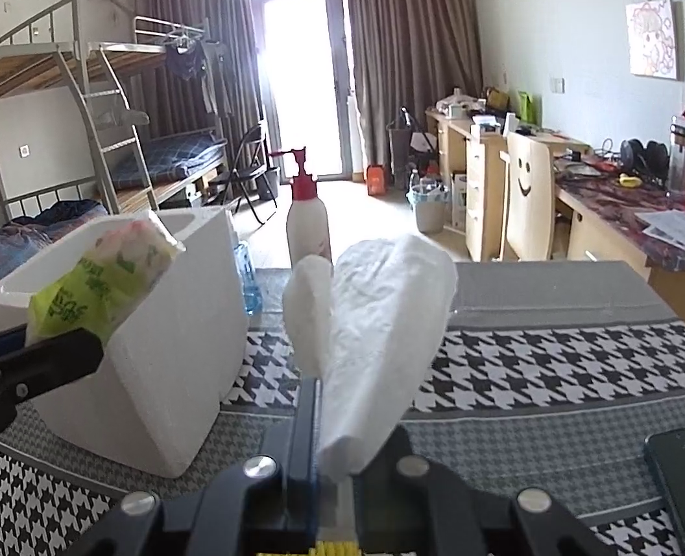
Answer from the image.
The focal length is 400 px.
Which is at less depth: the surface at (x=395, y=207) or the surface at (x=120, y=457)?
The surface at (x=120, y=457).

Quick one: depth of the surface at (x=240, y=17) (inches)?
Depth: 121.4 inches.

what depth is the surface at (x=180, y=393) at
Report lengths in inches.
Roughly 10.5 inches.

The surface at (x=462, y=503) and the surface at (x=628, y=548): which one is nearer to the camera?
The surface at (x=462, y=503), I think.

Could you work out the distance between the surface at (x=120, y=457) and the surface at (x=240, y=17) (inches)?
Looks like 154.5 inches.

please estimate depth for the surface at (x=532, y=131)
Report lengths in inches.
Somewhere near 75.0 inches.

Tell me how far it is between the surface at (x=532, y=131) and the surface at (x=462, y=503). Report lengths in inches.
Straight line: 89.5 inches.

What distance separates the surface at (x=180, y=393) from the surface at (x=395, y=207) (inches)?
roughly 116.6 inches

